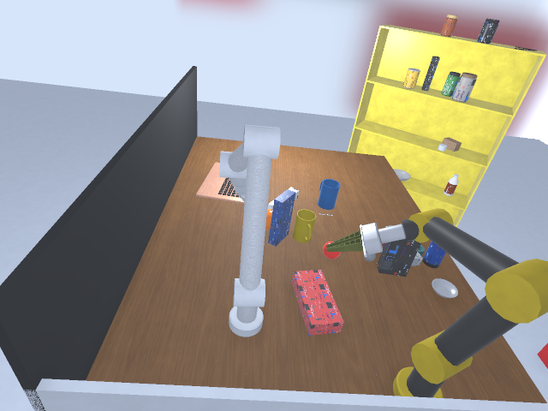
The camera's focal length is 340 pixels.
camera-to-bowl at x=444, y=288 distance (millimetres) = 1153
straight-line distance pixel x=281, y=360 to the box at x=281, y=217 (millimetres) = 465
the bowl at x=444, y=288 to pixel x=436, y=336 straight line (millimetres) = 459
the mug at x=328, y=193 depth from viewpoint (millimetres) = 1440
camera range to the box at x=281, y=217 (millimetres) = 1168
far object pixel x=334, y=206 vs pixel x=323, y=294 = pixel x=334, y=206
